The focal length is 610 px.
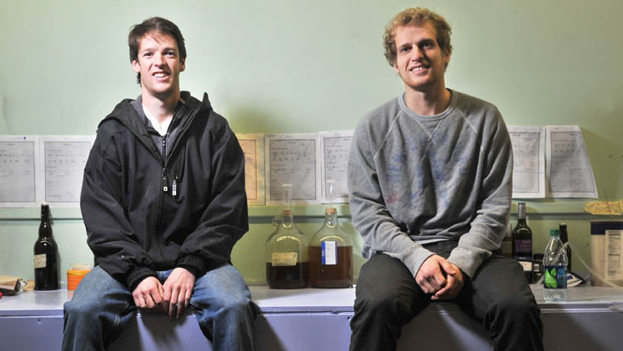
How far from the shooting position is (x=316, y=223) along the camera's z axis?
224cm

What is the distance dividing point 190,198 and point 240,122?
504mm

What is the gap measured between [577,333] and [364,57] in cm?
117

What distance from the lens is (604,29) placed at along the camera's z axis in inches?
87.9

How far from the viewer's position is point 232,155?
6.34ft

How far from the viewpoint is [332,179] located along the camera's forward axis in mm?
2242

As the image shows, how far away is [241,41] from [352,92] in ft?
1.49

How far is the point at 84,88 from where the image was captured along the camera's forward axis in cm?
226

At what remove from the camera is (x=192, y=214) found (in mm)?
1847

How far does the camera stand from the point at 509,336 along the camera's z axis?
4.85 feet

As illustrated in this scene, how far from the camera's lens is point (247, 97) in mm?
2252

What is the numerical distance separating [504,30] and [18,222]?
1.94 metres

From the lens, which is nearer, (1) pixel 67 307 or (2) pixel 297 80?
(1) pixel 67 307

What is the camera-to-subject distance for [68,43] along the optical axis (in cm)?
226

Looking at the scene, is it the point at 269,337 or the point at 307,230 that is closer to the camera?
the point at 269,337

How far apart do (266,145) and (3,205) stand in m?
1.01

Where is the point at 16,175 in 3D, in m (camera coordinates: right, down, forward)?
(-1.10, 0.00, 2.26)

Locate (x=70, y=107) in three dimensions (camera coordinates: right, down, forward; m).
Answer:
(-0.90, -0.25, 2.26)

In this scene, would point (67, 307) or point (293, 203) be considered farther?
point (293, 203)

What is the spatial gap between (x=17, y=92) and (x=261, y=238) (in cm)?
106

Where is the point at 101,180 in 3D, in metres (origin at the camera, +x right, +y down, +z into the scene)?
(-0.64, 0.02, 1.84)
